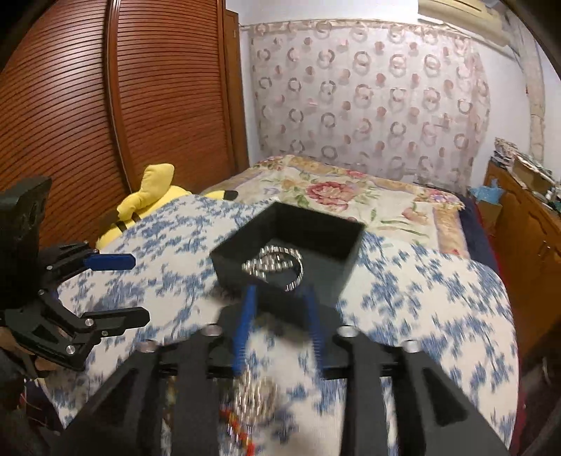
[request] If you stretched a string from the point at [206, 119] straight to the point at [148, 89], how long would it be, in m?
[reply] 0.416 metres
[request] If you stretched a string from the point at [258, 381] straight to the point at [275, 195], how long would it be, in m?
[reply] 0.936 metres
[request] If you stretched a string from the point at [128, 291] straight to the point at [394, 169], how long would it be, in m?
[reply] 2.086 metres
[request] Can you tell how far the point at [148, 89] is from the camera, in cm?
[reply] 63.9 centimetres
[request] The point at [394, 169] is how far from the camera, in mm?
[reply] 1735 millimetres
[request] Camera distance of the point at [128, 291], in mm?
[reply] 242 millimetres
